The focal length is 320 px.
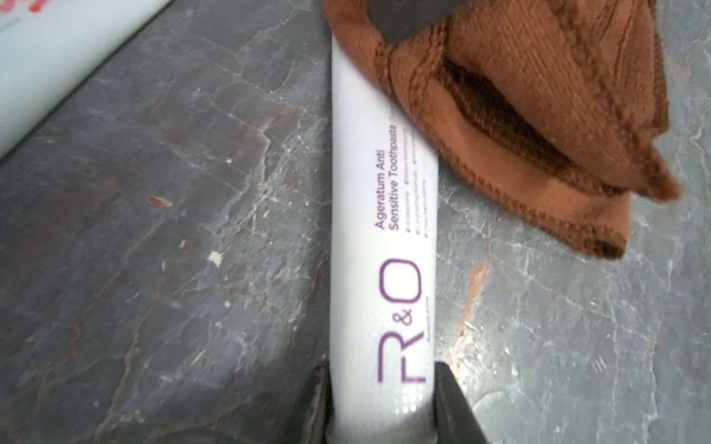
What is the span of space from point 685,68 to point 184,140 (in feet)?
0.893

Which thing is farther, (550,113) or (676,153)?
(676,153)

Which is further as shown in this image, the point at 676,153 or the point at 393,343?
the point at 676,153

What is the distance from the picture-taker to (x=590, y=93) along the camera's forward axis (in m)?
0.089

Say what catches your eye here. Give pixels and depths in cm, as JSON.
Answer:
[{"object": "white toothpaste tube", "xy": [383, 229], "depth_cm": 9.4}, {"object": "folded brown cloth", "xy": [534, 93], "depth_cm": 9.5}]

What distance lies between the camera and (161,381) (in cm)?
9.6

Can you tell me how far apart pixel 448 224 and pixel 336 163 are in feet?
0.163

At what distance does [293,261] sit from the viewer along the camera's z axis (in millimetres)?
110

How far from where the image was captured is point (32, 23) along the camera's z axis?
96 mm

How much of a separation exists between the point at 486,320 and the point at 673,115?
0.536 feet

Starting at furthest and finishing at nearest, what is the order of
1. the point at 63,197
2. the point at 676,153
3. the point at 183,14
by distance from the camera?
the point at 676,153, the point at 183,14, the point at 63,197

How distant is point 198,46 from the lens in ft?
0.401

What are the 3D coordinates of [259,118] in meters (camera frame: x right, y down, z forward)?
(-0.036, -0.037, 0.120)

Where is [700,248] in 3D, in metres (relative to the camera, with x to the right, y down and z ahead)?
(0.170, 0.012, 0.143)

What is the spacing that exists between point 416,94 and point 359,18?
4.1cm

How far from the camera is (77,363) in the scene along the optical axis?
0.094 meters

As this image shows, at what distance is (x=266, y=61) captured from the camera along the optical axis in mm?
126

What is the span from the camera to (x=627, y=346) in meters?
0.124
